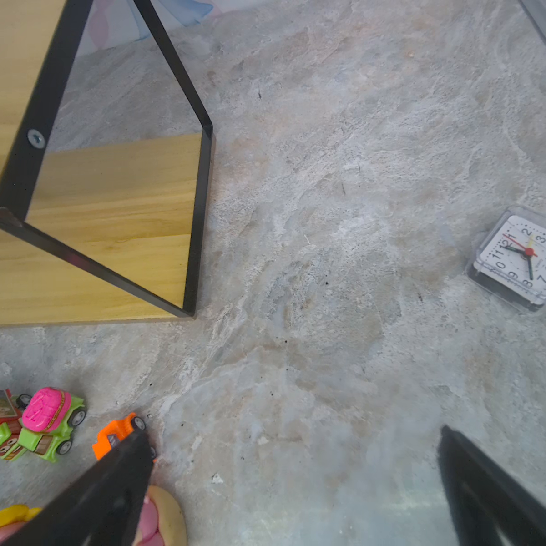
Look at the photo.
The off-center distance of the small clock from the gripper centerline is 171 mm right.
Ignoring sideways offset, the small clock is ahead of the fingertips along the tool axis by 138 mm.
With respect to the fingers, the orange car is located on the left.
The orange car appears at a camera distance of 232 mm.
